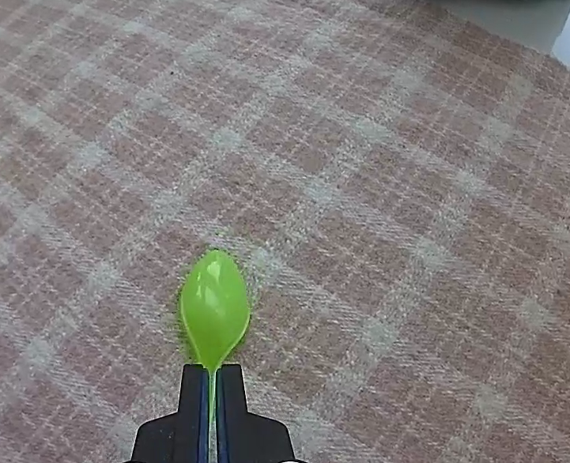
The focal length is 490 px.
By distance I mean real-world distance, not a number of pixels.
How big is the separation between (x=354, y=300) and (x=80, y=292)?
10.4 centimetres

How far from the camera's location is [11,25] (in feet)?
0.86

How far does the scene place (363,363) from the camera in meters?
0.16

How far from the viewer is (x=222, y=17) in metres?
0.25

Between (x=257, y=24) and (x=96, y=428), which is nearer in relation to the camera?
(x=96, y=428)

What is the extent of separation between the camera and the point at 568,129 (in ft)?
0.69

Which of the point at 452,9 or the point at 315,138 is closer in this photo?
the point at 315,138

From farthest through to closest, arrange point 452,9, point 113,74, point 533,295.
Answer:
point 452,9
point 113,74
point 533,295

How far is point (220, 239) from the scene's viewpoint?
185mm

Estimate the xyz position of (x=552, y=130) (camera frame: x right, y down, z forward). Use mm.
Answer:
(132, -49, 209)

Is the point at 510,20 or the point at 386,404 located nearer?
the point at 386,404

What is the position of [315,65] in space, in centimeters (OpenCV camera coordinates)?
(1.6, -8.1, 22.8)

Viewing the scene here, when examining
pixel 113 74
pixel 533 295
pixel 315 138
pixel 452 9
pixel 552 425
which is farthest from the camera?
pixel 452 9

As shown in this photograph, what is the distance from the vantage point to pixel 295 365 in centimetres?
16.3

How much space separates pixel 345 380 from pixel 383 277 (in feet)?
0.13

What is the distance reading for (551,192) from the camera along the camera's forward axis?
0.19 meters

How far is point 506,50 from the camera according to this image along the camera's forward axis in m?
0.23

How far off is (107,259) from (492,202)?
0.16 meters

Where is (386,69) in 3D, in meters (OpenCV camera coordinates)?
(0.051, -0.079, 0.226)

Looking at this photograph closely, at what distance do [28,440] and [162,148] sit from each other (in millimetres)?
134

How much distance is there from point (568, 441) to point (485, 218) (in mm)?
94

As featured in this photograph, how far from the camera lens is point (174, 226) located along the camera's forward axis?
0.620 ft

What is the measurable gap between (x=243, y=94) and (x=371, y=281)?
10.6cm
